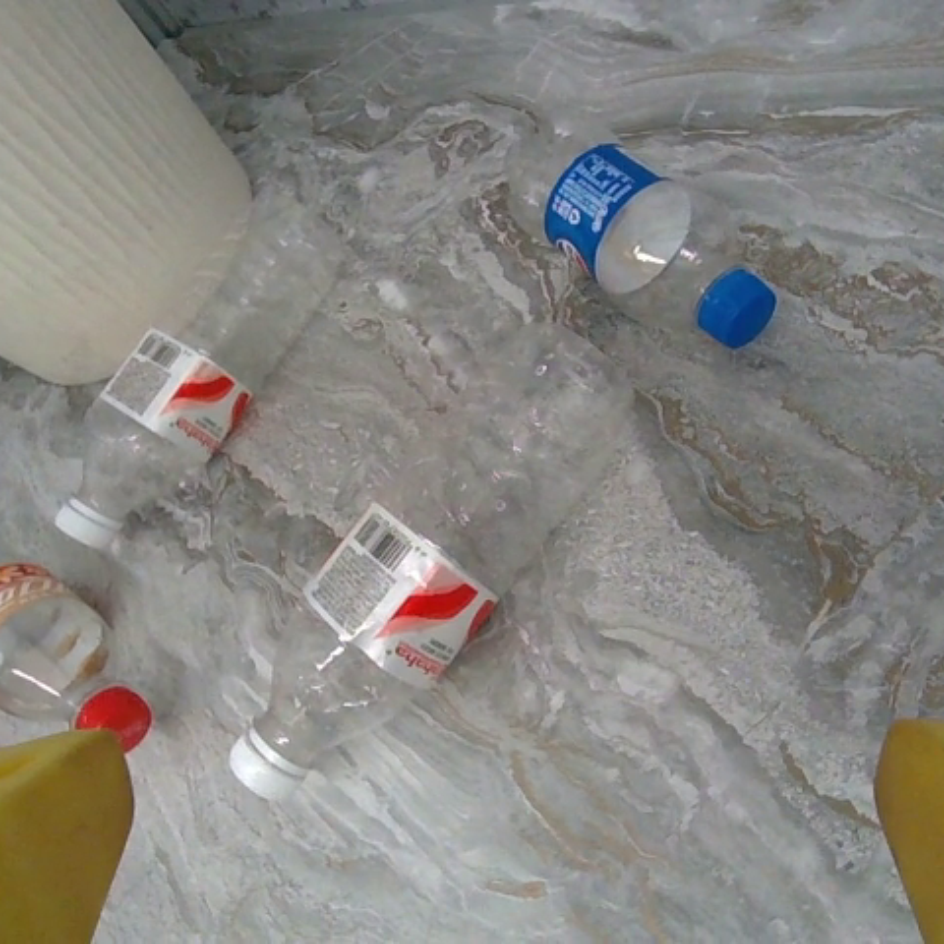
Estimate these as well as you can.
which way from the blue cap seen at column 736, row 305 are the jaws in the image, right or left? left
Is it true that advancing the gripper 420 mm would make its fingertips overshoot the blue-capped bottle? yes
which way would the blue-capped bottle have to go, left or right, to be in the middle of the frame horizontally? left
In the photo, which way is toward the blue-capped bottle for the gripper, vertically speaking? up
